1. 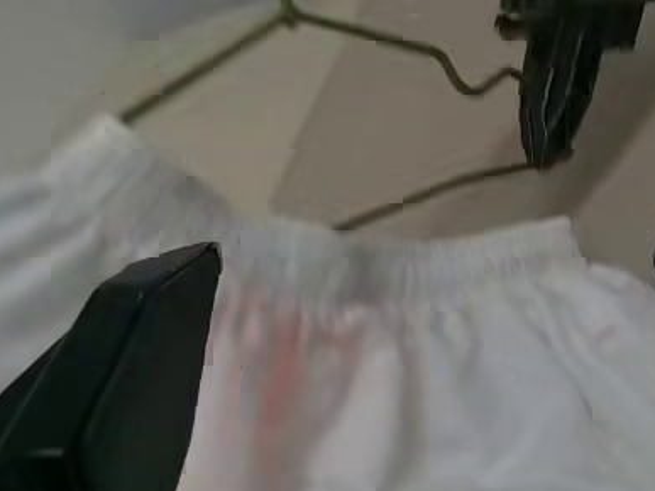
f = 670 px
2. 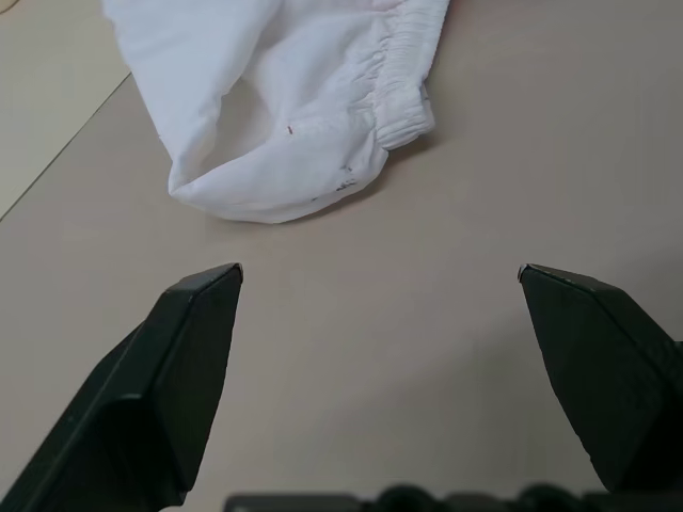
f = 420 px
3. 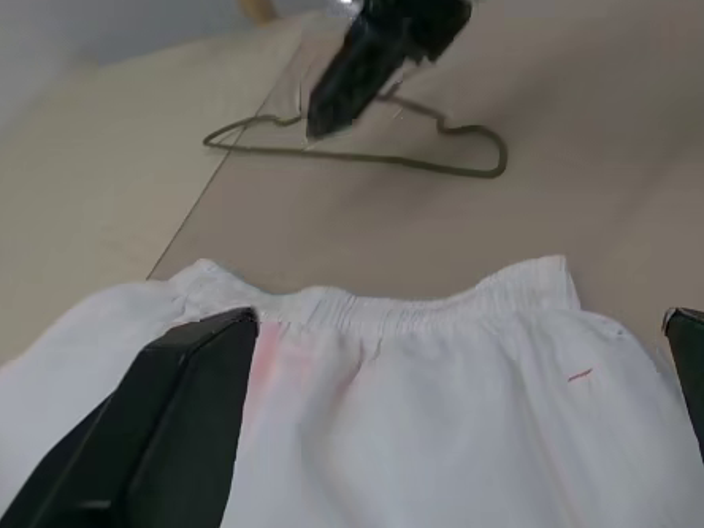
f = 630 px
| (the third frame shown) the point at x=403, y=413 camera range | 0.251 metres |
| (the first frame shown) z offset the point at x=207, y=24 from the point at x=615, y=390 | 0.577 metres |
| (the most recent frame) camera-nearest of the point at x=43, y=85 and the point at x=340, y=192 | The point at x=340, y=192 |
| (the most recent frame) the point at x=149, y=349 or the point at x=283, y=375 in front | The point at x=149, y=349 |
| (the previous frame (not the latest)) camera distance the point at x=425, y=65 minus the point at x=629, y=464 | 0.136 metres |
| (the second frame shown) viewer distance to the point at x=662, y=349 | 0.062 metres |
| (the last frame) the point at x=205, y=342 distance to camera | 0.084 metres |
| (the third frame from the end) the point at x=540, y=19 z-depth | 0.301 metres |
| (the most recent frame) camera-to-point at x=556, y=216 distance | 0.325 metres |
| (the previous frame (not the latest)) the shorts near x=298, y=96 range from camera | 0.214 metres |
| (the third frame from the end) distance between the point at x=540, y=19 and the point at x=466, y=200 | 0.119 metres |
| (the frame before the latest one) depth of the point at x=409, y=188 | 0.190 metres |
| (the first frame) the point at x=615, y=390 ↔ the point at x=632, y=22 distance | 0.171 metres |
